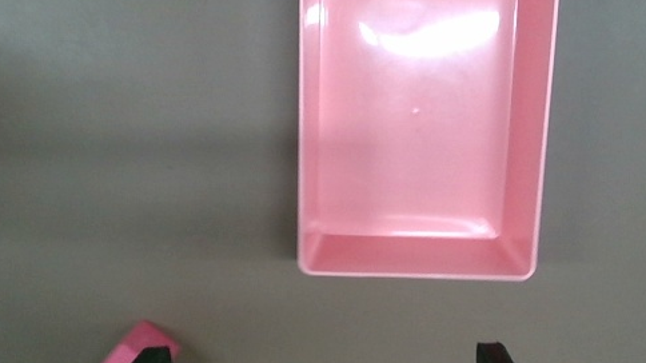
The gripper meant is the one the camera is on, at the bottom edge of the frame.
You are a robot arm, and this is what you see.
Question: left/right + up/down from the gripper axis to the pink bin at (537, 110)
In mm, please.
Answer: right 193 millimeters; up 72 millimeters

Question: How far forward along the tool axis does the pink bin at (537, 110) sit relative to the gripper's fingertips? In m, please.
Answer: ~0.364 meters

